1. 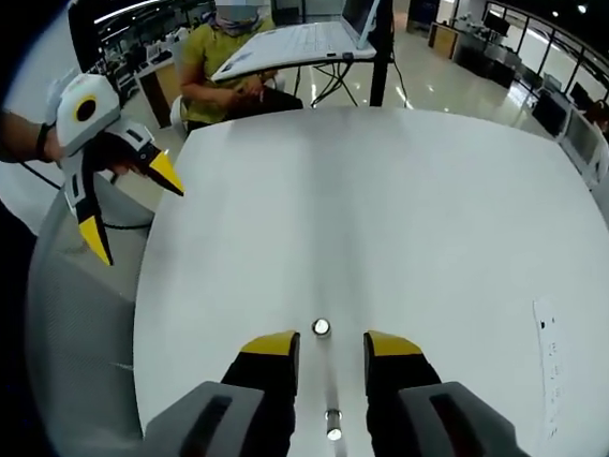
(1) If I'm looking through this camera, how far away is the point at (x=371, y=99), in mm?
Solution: 522
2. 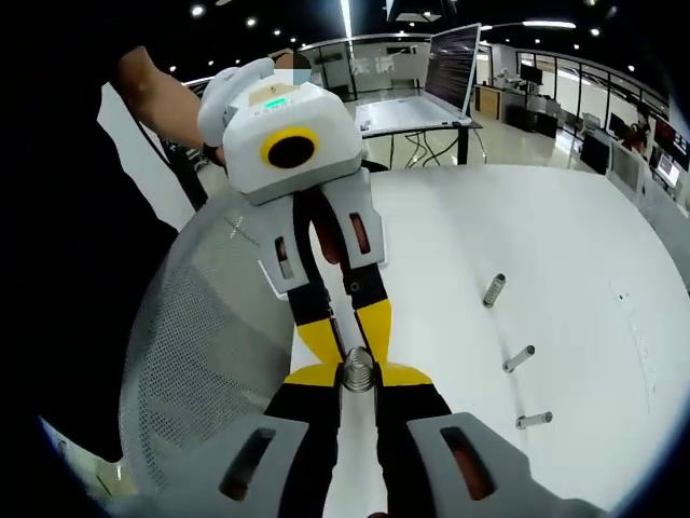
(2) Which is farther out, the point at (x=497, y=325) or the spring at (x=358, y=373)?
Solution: point at (x=497, y=325)
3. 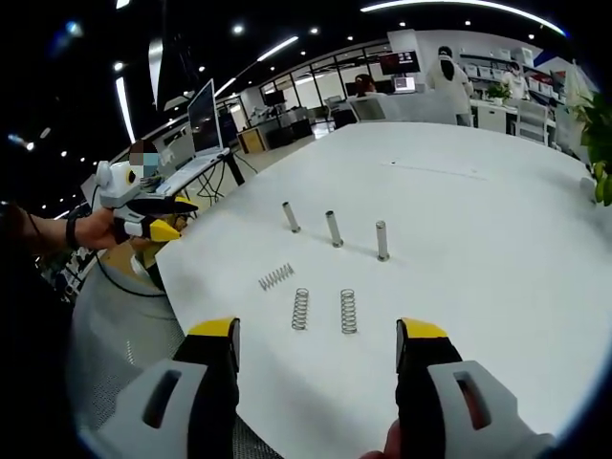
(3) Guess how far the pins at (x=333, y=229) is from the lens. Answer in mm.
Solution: 287
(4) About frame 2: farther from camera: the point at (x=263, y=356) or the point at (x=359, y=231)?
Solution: point at (x=263, y=356)
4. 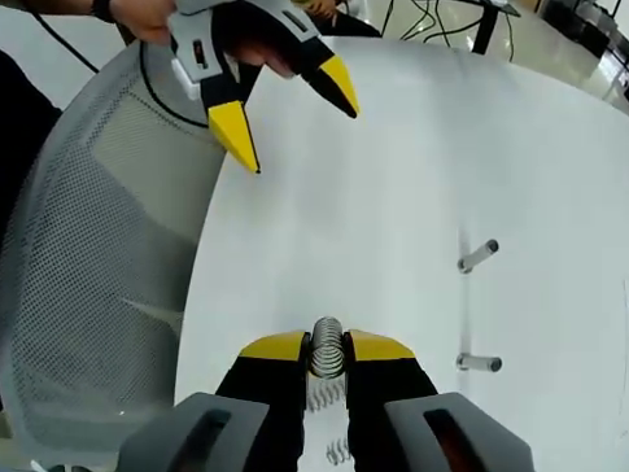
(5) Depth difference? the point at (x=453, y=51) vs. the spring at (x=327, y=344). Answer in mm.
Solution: 266
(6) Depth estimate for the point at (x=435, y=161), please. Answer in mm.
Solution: 288
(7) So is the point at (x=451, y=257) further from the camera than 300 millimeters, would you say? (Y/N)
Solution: N
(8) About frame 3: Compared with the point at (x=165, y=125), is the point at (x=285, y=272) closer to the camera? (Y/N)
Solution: Y
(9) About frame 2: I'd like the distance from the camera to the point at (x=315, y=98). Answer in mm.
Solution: 78
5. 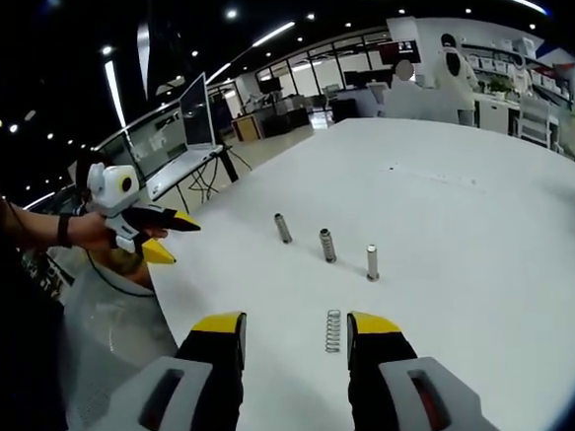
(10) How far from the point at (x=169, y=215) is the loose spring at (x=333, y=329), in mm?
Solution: 289
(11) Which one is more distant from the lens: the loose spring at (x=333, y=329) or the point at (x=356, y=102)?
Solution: point at (x=356, y=102)
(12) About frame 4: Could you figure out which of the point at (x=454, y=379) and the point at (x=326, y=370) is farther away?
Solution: point at (x=454, y=379)
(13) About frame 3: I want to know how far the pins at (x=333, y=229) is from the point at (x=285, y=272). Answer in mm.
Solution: 95
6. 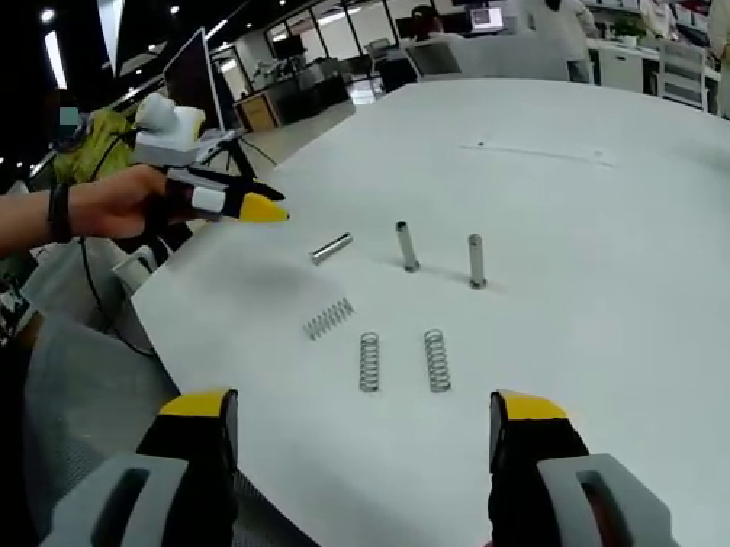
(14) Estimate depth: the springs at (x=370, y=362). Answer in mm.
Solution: 263
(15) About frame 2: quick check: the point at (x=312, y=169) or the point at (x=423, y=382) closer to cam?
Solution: point at (x=423, y=382)
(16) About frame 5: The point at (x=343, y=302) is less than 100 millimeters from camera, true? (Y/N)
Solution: N
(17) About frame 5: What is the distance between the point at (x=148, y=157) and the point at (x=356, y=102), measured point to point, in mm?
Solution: 5437
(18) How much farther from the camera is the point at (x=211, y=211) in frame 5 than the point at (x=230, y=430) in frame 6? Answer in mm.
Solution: 525
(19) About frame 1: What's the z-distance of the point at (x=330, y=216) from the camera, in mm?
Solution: 292
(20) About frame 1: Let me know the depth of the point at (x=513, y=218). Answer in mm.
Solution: 261
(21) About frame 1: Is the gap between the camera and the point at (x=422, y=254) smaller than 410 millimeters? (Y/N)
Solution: Y
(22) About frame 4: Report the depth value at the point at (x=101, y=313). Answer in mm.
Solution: 232
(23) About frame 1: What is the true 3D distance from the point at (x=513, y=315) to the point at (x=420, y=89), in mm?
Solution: 2678
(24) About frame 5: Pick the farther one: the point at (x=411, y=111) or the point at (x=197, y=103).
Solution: point at (x=411, y=111)
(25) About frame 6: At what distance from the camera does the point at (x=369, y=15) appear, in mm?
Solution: 4209
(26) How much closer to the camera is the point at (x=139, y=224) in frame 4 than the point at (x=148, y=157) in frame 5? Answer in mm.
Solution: 4409
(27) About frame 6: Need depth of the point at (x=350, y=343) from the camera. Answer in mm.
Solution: 285
